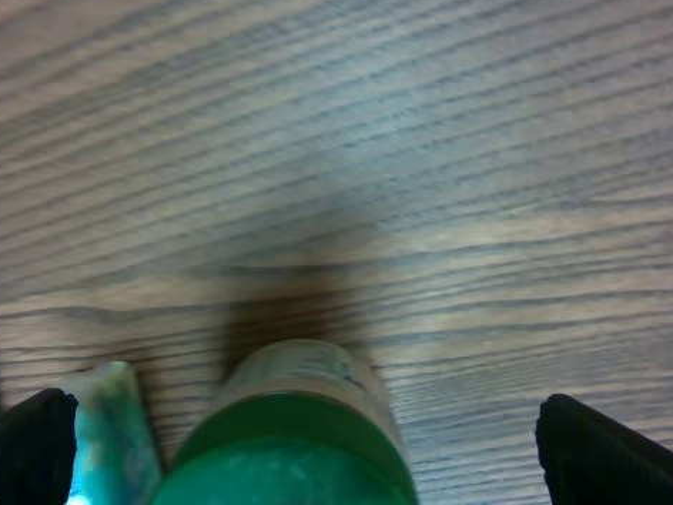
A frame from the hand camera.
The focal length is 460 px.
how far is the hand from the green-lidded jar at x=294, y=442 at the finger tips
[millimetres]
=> 8
